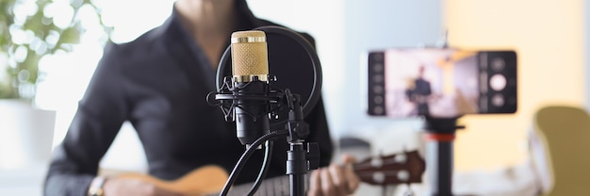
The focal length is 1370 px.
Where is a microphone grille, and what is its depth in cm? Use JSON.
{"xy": [249, 56], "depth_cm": 180.3}
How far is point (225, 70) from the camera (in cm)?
191.1
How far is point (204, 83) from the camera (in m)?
2.789
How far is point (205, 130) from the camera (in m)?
2.773
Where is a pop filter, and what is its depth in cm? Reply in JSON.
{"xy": [286, 68], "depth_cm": 196.0}
